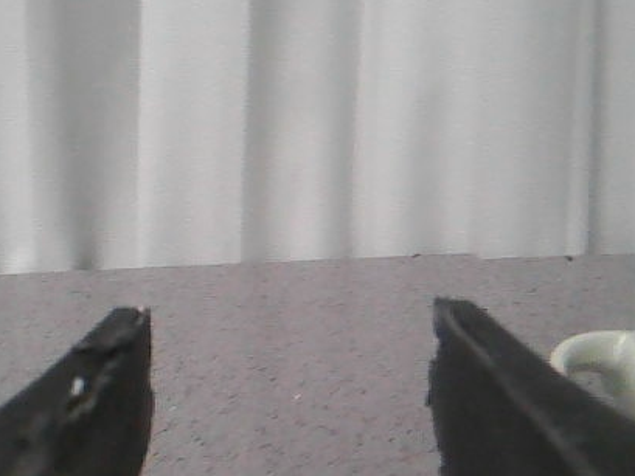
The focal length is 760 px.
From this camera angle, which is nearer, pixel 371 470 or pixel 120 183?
pixel 371 470

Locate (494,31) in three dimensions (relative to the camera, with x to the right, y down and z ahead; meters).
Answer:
(0.140, -0.163, 0.599)

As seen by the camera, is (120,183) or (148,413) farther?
(120,183)

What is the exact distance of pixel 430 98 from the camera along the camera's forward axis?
617mm

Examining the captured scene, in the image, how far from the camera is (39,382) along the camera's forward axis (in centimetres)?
8.3

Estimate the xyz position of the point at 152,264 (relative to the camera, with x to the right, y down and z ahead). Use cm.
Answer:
(-14.2, 2.3, 65.8)

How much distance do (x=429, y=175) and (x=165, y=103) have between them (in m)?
0.226

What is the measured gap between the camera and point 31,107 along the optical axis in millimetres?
601

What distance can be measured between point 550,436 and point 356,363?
1.405ft

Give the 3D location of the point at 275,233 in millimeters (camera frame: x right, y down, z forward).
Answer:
(-36, -4, 657)

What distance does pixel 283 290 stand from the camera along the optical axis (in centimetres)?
61.1

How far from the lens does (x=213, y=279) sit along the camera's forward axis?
63.1 cm

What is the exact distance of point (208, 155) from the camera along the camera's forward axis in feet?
2.049

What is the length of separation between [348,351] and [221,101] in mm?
227

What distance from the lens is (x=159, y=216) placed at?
2.105ft

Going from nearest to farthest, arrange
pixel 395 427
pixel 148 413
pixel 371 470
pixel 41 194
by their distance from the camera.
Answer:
pixel 148 413 < pixel 371 470 < pixel 395 427 < pixel 41 194

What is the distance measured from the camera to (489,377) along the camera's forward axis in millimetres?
97

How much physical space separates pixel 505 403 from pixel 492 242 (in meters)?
0.589

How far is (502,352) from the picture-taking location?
0.102 m

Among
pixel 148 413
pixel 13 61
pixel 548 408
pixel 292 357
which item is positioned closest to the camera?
pixel 548 408

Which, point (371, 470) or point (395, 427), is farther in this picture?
point (395, 427)

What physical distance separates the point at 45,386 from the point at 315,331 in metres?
0.470
